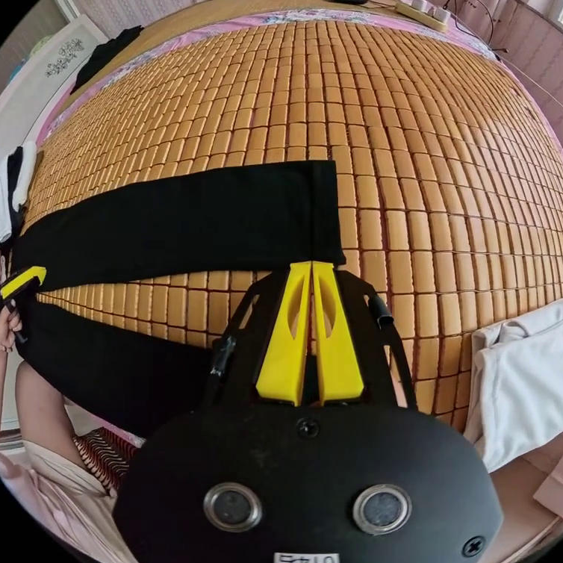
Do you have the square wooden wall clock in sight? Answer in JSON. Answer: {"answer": false}
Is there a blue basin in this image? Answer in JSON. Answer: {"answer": false}
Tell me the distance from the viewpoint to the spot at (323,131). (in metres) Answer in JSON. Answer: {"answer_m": 0.189}
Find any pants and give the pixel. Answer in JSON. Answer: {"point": [174, 219]}
